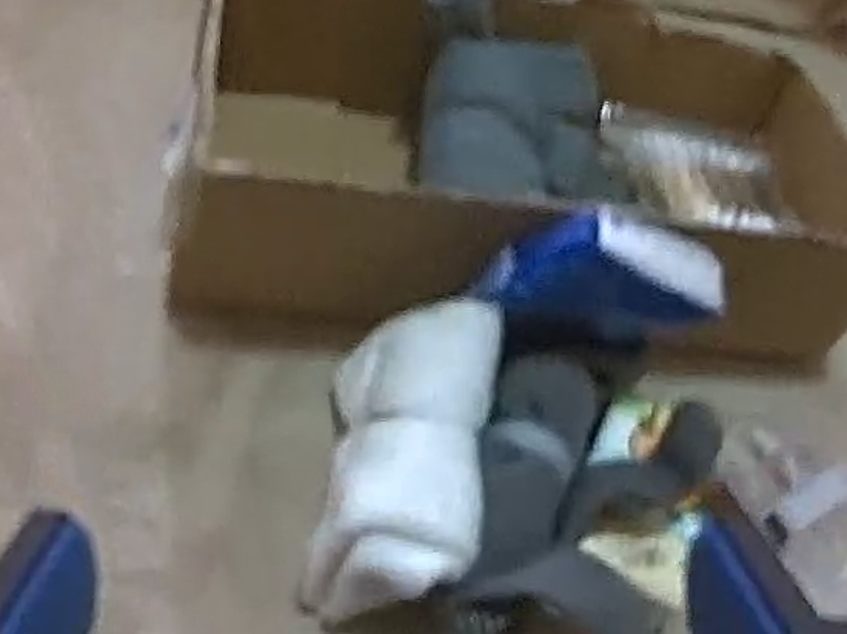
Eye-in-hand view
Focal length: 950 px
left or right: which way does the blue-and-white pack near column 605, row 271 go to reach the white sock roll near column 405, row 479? left
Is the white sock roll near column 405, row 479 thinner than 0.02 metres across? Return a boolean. false
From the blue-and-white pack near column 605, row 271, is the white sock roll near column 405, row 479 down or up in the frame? down
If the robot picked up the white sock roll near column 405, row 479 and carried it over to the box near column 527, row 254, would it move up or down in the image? up
